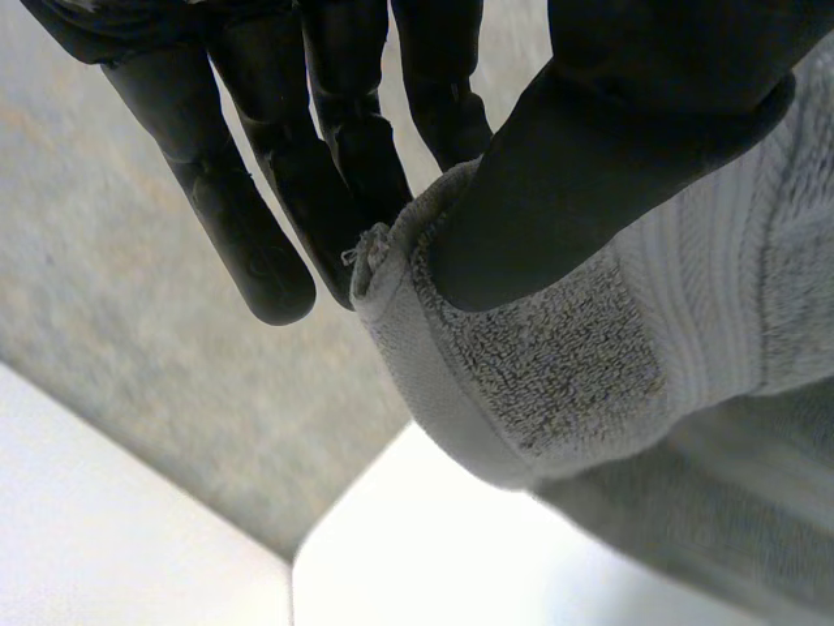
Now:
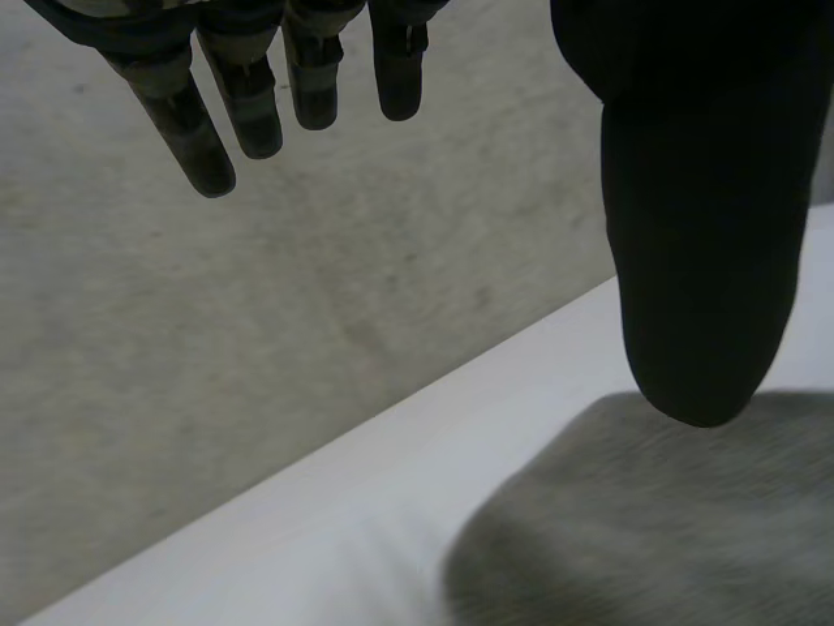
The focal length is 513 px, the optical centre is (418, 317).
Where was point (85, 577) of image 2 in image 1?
[378, 449]
